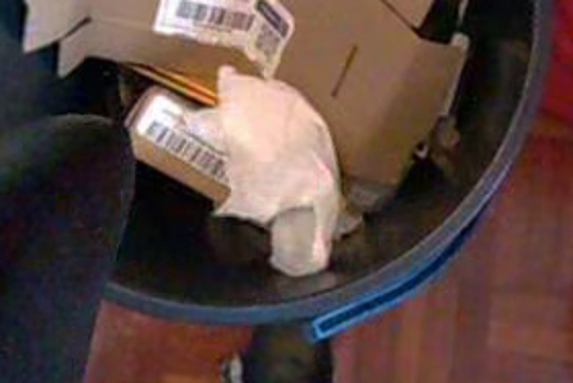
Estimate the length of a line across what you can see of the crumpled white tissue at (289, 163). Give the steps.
Physical size ≈ 6.1 cm
Edges: (227, 182), (333, 151)
Size in the image = √((333 − 227)² + (182 − 151)²) = 110 px
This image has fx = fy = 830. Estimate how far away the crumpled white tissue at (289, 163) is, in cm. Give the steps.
Depth = focal length × physical size ÷ size in the image = 830 × 6.1 ÷ 110 = 46.0 cm
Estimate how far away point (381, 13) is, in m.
0.476
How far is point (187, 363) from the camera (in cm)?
63.7
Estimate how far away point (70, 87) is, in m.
0.467
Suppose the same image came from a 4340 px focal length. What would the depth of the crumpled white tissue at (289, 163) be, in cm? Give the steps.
Depth = focal length × physical size ÷ size in the image = 4340 × 6.1 ÷ 110 = 240.7 cm
